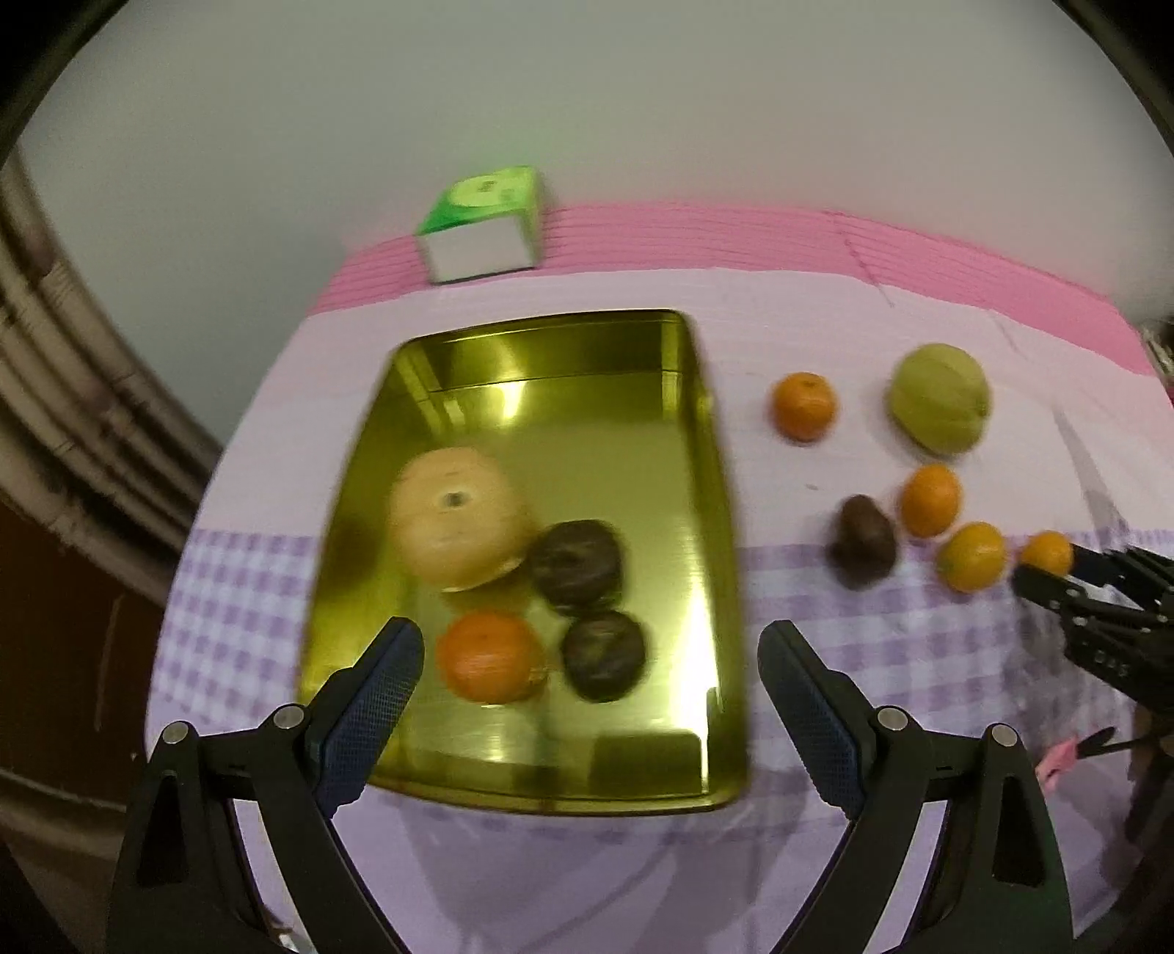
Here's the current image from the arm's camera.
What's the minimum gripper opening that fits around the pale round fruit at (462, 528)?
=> 58 mm.
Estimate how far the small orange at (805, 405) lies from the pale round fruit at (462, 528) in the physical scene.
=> 181 mm.
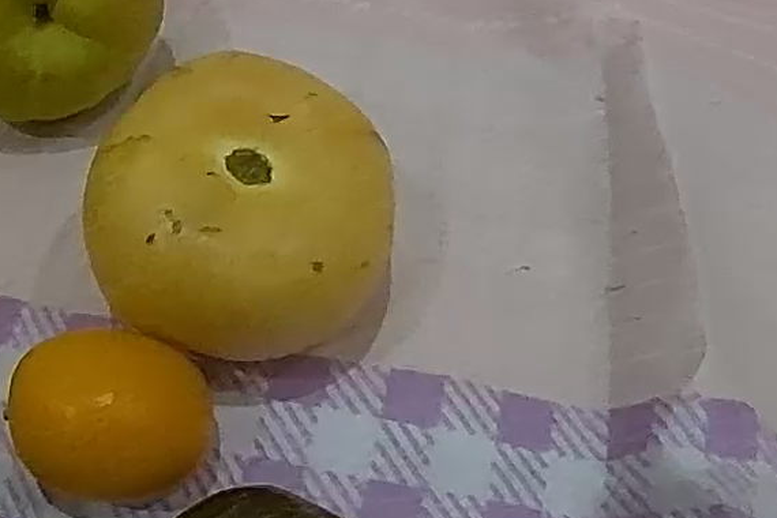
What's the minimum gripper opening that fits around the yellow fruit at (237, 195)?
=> 61 mm.
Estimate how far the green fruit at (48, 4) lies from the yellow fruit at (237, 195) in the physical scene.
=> 91 mm.
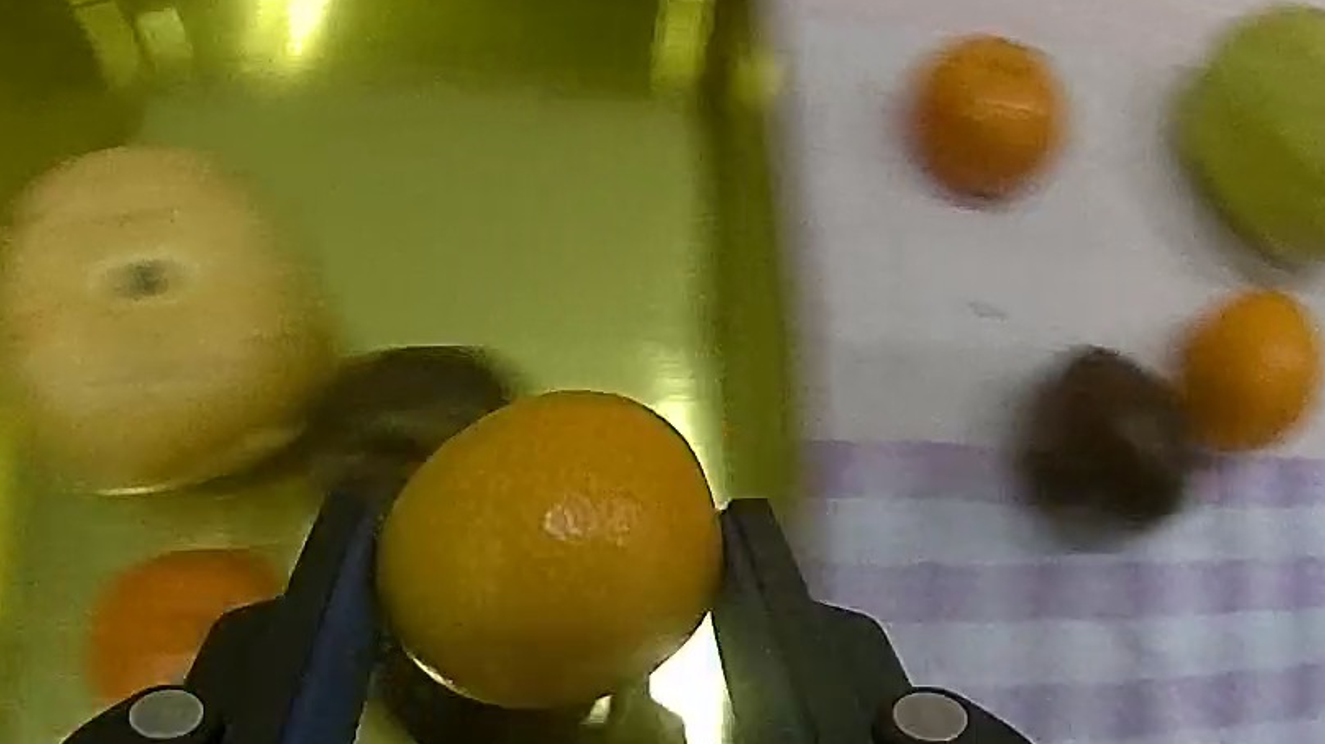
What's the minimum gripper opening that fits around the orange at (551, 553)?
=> 38 mm.
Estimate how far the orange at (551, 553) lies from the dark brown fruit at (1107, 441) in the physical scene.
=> 130 mm.
